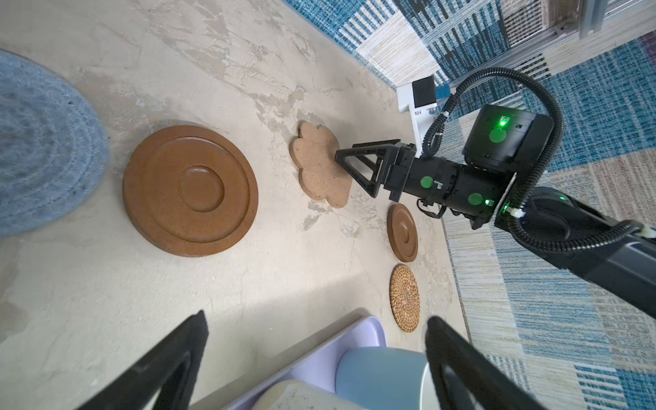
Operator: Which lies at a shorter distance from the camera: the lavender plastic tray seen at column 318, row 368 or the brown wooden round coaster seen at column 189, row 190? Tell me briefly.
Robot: Pretty sure it's the brown wooden round coaster.
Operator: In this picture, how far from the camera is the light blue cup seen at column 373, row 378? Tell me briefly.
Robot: I'd estimate 0.23 metres.
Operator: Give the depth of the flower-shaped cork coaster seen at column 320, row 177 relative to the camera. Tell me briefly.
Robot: That's 0.32 metres.
